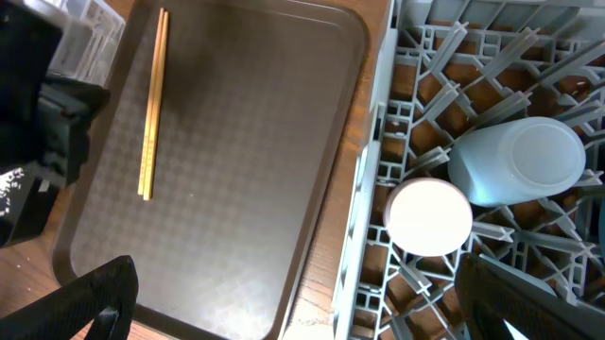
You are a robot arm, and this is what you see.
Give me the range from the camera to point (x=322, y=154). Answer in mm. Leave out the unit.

345

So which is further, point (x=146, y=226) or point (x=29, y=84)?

point (x=146, y=226)

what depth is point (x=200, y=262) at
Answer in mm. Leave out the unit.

353

